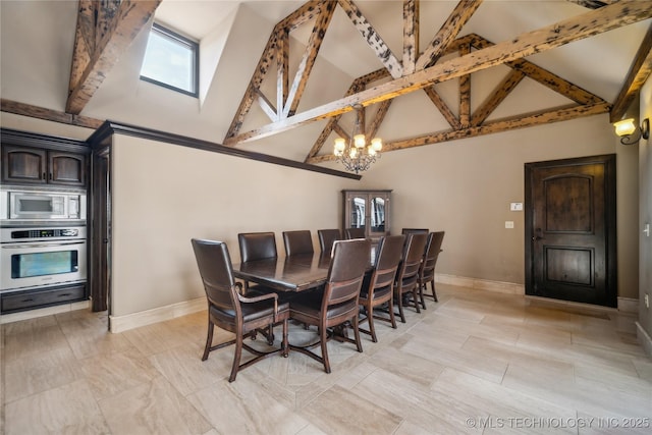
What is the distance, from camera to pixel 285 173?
16.5ft

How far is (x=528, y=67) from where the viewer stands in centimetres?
411

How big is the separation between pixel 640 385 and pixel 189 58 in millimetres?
6317

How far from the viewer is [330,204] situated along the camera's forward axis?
6.02 m

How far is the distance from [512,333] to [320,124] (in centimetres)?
523

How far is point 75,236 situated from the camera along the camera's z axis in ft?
11.7

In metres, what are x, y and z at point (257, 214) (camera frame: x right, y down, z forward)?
(-1.15, -0.05, 4.54)

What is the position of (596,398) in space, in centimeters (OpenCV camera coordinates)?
(188, 126, 188)

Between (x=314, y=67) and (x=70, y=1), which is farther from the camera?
(x=314, y=67)

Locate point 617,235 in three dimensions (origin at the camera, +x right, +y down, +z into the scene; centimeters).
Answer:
(400, 25, 371)

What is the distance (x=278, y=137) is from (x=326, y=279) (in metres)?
4.28

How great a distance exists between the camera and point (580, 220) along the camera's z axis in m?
3.99

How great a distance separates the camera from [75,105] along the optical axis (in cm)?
329

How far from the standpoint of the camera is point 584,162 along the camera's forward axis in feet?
13.0

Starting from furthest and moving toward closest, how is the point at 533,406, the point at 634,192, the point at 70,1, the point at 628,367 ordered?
the point at 634,192
the point at 70,1
the point at 628,367
the point at 533,406

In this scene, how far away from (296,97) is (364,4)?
156 cm

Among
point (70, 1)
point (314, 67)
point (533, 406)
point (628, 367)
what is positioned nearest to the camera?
point (533, 406)

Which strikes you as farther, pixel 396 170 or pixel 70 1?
pixel 396 170

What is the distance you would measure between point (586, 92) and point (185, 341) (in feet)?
19.7

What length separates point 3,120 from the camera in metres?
3.10

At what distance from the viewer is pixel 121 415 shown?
5.62 feet

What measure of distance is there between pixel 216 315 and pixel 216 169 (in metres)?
2.37

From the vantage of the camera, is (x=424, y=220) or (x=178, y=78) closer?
(x=178, y=78)
